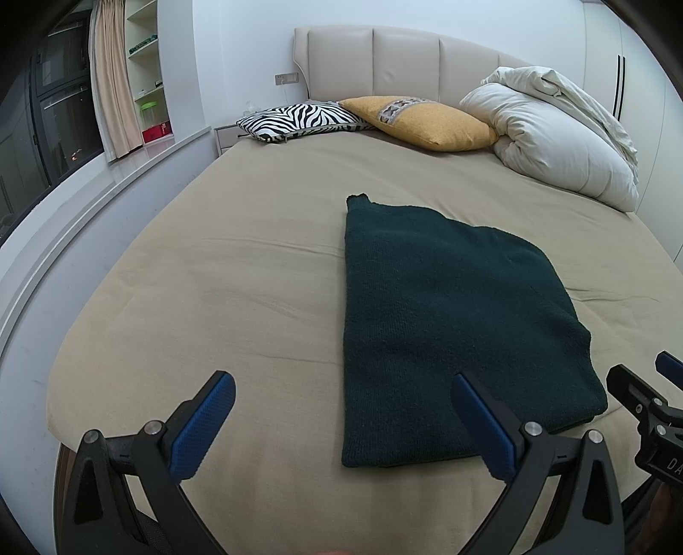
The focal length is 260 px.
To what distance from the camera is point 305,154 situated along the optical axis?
0.54 m

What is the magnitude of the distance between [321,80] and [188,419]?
197.8 cm

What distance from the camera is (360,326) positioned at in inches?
7.62

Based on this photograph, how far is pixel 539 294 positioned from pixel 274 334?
266 mm

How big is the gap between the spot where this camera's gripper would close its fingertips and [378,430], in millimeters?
61

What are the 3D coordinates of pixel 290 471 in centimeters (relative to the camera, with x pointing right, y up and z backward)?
(-3.4, -11.7, -14.3)

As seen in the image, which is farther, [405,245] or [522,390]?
[405,245]

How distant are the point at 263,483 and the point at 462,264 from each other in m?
0.25

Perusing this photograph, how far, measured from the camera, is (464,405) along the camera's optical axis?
9.4cm

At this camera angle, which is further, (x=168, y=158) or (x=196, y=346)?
(x=168, y=158)

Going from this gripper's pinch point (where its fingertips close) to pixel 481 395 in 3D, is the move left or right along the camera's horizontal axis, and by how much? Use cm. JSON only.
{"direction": "right", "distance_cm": 5.4}

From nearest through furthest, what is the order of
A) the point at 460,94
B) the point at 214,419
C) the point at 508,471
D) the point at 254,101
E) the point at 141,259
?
the point at 508,471 < the point at 214,419 < the point at 141,259 < the point at 460,94 < the point at 254,101

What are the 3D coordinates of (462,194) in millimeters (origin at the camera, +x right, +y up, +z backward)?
(221, 184, -416)

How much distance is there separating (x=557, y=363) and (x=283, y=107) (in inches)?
36.50

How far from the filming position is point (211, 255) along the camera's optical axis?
0.972 ft

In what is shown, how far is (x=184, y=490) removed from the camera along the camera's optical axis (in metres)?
0.12

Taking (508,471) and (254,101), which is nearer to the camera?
(508,471)

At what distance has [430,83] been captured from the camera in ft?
4.08

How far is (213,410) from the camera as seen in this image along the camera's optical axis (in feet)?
0.28

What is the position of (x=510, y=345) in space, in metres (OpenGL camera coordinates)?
(0.137, -0.041, -0.178)

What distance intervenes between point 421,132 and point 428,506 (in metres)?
0.71

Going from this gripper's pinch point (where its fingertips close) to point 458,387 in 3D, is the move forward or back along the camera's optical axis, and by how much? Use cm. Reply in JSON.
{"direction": "back", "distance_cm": 2.9}

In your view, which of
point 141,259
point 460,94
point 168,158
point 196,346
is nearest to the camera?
point 196,346

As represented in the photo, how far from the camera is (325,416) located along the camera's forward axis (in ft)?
0.56

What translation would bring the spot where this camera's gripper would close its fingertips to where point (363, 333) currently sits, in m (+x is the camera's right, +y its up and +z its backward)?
(0.016, 0.007, -0.059)

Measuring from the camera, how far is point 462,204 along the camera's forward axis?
38.9 centimetres

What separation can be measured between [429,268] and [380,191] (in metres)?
0.24
